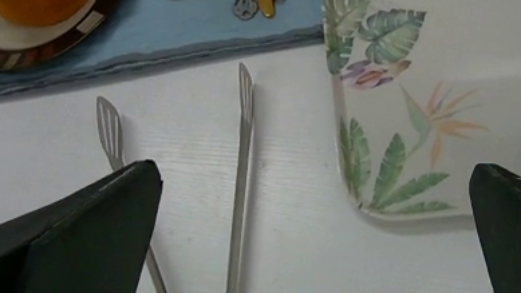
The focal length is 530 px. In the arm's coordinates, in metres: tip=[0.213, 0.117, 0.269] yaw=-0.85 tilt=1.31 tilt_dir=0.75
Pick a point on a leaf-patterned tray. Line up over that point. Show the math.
Leaf-patterned tray: pixel (508, 28)
Going straight down, the gripper lands at: (361, 289)
Gap right in the picture ≈ 0.140 m
Gap up in the picture ≈ 0.219 m
Picture right, in the arm's axes = (cos(yaw), sin(yaw)) = (cos(-0.85), sin(-0.85)) = (0.660, -0.751)
Picture up, in the arm's axes = (-sin(yaw), cos(yaw)) = (0.751, 0.660)
Move = gap right × picture right + gap up × picture up = 0.140 × (0.660, -0.751) + 0.219 × (0.751, 0.660) = (0.257, 0.039) m
New position = tip + move = (0.213, 0.117) + (0.257, 0.039) = (0.470, 0.156) m
Length of the move = √(0.257² + 0.039²) = 0.260 m
Lined up before moving (within 0.02 m)? 0.260 ≥ 0.02, so no
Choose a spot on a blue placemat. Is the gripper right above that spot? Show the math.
Blue placemat: pixel (150, 30)
Going straight down, the gripper lands at: (361, 289)
Gap right in the picture ≈ -0.196 m
Gap up in the picture ≈ 0.243 m
Picture right, in the arm's axes = (cos(yaw), sin(yaw)) = (cos(-0.85), sin(-0.85)) = (0.660, -0.751)
Picture up, in the arm's axes = (-sin(yaw), cos(yaw)) = (0.751, 0.660)
Move = gap right × picture right + gap up × picture up = -0.196 × (0.660, -0.751) + 0.243 × (0.751, 0.660) = (0.053, 0.308) m
New position = tip + move = (0.213, 0.117) + (0.053, 0.308) = (0.266, 0.425) m
Length of the move = √(0.053² + 0.308²) = 0.313 m
Lined up (within 0.02 m)? 0.313 ≥ 0.02, so no
